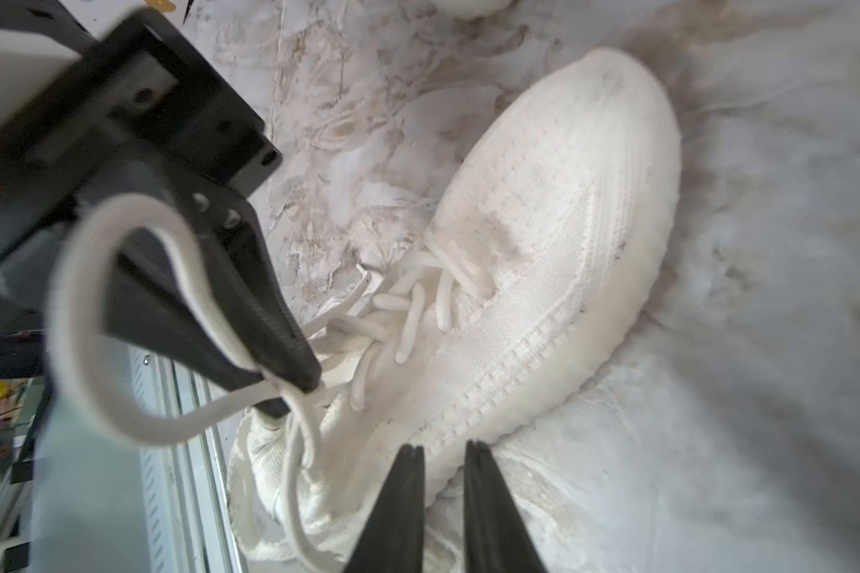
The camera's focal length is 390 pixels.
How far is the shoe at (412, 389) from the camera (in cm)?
13.6
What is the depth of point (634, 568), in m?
0.134
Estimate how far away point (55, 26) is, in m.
0.124
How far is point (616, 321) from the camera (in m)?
0.136
